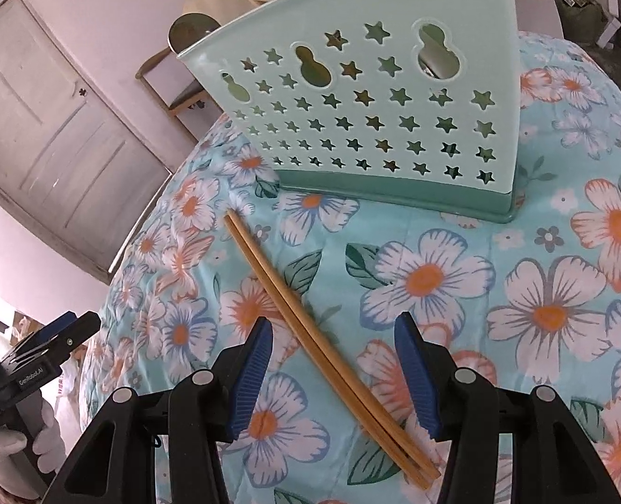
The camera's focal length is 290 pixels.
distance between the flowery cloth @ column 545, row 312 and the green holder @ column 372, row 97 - 13.1 cm
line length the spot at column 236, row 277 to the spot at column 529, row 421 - 18.9 cm
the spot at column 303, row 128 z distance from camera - 16.3 cm
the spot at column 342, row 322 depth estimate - 15.2 cm
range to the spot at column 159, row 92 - 128.1 cm
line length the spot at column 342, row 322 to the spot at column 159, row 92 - 170.9 cm
